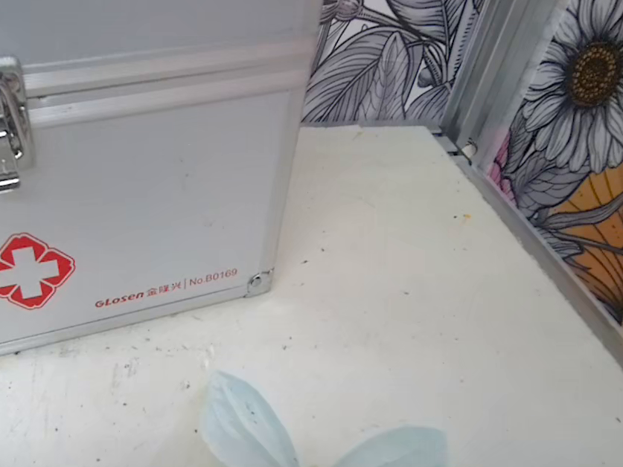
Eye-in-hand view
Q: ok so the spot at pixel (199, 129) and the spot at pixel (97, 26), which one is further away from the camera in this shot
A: spot at pixel (199, 129)
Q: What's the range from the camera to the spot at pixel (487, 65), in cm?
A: 47.2
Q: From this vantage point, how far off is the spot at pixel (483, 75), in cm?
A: 47.6
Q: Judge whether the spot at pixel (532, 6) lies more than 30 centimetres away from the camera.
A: yes
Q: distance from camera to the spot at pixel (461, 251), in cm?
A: 34.3
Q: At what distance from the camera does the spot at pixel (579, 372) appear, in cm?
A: 28.6
